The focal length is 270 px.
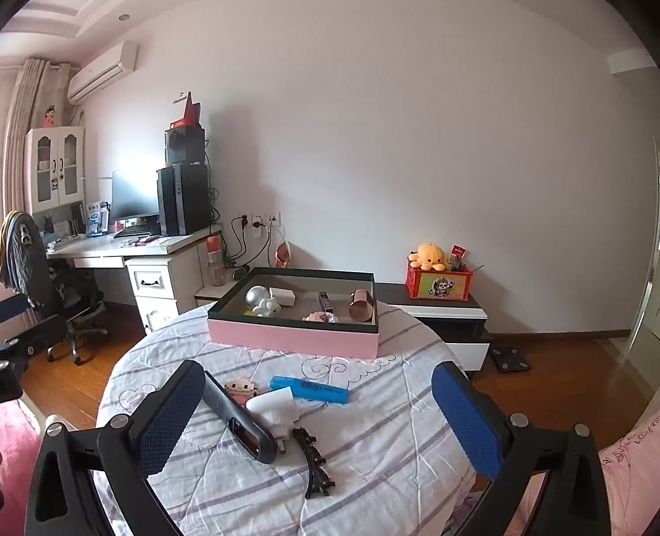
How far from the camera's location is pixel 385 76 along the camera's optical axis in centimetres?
121.8

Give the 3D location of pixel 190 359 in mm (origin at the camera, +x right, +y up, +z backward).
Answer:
(-224, -144, -377)

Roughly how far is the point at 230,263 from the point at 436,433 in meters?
1.529

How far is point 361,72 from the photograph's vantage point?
1.224 m

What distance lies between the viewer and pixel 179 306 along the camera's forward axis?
114.9cm

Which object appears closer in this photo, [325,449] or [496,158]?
[325,449]

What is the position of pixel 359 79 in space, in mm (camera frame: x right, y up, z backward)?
(177, 1051, -1239)

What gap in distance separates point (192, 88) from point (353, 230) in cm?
140.5

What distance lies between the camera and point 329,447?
0.802ft

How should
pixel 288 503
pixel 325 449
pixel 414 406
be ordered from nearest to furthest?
pixel 288 503 < pixel 325 449 < pixel 414 406

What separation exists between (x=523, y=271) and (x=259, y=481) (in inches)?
72.01

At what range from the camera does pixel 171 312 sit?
3.749 ft

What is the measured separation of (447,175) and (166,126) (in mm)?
1785

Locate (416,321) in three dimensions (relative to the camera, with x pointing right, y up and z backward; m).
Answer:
(0.170, -0.103, -0.508)

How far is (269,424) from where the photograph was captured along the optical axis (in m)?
0.241

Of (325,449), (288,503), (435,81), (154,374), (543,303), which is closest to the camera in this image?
(288,503)

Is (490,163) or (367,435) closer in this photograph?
(367,435)

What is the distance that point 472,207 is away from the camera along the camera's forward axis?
137.8cm

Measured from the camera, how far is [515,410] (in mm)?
1015

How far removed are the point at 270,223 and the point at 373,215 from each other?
0.586m

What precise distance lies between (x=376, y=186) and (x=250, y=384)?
1297 millimetres

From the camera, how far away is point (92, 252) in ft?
3.613

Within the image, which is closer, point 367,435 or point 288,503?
point 288,503
